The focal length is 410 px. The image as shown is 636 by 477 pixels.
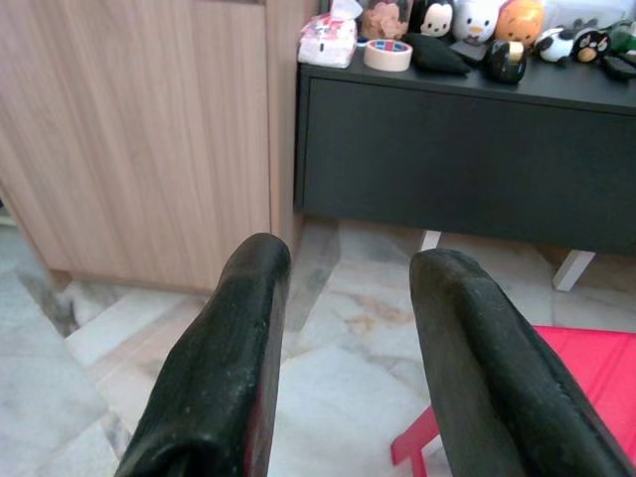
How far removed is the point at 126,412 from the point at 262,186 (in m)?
0.525

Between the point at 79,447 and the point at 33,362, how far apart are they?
9.41 inches

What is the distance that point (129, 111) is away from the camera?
2.127 feet

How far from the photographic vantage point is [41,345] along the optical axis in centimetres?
89.6

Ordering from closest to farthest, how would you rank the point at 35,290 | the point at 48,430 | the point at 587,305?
the point at 48,430 < the point at 35,290 < the point at 587,305

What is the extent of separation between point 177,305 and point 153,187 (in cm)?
36.7

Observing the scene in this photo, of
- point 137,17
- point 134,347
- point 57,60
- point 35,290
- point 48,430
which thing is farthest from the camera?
point 35,290

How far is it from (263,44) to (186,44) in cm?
11.1

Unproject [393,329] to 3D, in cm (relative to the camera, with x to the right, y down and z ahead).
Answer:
(17.8, 22.0, 100.0)

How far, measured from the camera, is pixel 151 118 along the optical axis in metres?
0.653

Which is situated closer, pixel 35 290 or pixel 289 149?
pixel 289 149

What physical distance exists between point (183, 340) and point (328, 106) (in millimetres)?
765

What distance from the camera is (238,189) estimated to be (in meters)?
0.732

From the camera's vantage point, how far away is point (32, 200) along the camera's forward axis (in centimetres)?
80.4

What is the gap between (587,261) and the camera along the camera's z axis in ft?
3.456

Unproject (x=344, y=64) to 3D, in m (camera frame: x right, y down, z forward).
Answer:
(0.043, -0.319, 0.735)

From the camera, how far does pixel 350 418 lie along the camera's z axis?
0.824 metres

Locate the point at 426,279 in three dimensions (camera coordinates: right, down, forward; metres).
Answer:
(0.025, 0.009, 0.095)

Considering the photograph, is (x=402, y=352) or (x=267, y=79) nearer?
(x=267, y=79)

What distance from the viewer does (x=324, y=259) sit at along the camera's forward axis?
1.171 metres

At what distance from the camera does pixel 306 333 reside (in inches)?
38.39

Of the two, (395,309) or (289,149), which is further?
(395,309)

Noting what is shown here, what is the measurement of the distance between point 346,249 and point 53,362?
0.771m
